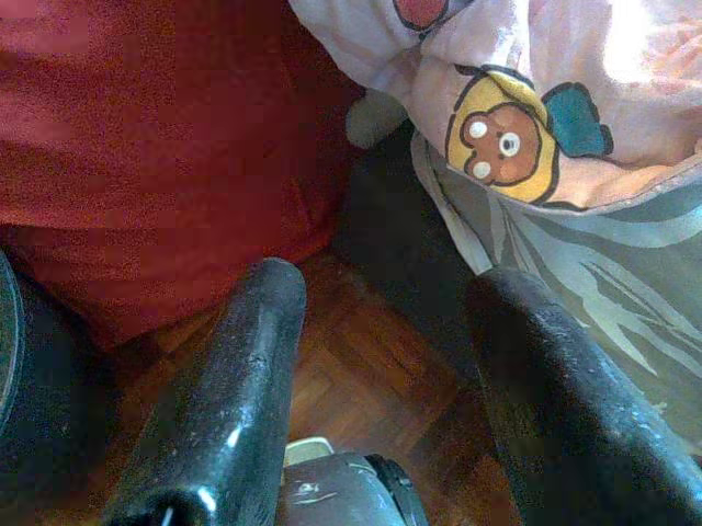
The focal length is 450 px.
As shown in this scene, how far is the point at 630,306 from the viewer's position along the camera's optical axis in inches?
11.41

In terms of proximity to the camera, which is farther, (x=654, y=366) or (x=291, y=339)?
(x=654, y=366)

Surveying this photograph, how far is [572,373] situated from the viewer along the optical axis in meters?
0.06

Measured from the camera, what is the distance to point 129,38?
246 mm

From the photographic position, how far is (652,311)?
0.924 ft

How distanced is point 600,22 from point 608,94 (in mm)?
39

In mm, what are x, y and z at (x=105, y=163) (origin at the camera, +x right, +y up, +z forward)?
(-168, 68, 298)

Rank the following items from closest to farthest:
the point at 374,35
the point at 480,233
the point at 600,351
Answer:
the point at 600,351 < the point at 374,35 < the point at 480,233

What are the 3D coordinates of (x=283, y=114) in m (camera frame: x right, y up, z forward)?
(-0.057, 0.121, 0.358)

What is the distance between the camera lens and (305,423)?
551mm

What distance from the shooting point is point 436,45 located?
25.9 cm

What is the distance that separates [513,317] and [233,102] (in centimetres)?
29.4

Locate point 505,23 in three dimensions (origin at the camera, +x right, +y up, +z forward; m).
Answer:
(0.081, 0.128, 0.232)

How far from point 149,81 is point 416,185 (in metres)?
0.26

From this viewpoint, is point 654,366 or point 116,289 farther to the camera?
point 116,289

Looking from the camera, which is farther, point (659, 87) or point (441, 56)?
point (441, 56)

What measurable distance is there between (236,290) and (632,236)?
0.836 ft

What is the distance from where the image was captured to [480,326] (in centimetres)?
9.8

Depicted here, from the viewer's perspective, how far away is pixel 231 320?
7.2 cm

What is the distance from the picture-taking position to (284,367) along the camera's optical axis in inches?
2.75

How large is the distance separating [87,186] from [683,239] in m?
0.38

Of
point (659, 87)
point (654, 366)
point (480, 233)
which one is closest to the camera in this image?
point (659, 87)

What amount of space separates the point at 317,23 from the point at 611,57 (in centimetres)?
16.0
